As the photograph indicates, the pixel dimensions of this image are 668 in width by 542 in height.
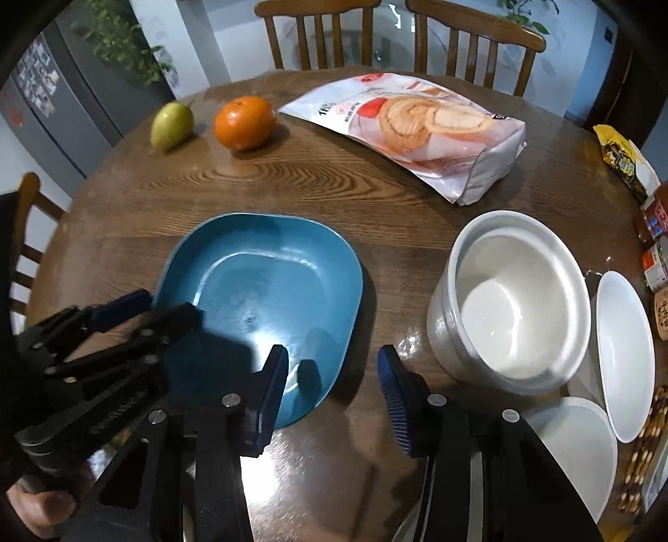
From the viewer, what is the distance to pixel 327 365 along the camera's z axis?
5.07 inches

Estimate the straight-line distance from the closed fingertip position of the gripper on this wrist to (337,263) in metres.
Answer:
0.05

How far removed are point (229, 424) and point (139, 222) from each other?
9.83 inches

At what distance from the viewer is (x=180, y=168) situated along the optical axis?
9.20 inches

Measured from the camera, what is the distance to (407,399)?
81mm

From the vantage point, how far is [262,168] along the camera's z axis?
212 mm

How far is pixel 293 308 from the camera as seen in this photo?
0.508 feet

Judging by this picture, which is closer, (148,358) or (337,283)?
(148,358)

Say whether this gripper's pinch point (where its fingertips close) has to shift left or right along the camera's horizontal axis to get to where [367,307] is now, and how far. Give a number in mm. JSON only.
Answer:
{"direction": "right", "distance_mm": 20}

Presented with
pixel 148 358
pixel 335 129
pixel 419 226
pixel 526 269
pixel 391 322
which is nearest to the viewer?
pixel 148 358

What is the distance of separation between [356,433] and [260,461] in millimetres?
61

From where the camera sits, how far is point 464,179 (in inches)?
5.47

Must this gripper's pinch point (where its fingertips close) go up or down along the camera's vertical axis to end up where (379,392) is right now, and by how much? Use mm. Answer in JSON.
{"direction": "down", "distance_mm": 24}

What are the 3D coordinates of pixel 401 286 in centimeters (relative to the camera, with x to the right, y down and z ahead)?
(4.3, 0.1, 15.7)

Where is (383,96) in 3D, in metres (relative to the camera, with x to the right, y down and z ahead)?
(0.045, -0.166, 0.178)

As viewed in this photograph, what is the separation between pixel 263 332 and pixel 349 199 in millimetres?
115

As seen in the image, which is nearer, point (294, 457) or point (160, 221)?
point (294, 457)

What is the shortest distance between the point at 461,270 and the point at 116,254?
0.30 meters

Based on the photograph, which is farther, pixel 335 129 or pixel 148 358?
pixel 335 129

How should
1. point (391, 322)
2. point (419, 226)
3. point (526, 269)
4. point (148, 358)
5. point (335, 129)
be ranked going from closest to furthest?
point (148, 358) < point (526, 269) < point (391, 322) < point (419, 226) < point (335, 129)

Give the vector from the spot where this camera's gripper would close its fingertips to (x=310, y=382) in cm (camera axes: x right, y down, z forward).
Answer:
(-1.2, 1.6, 0.3)

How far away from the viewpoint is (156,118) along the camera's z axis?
0.21 metres

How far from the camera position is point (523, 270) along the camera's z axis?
11.2 cm

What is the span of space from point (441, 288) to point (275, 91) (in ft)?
1.14

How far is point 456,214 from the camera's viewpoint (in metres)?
0.17

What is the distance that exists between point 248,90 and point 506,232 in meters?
0.39

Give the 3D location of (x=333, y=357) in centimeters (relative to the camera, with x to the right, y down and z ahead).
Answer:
(0.1, 3.7, 12.8)
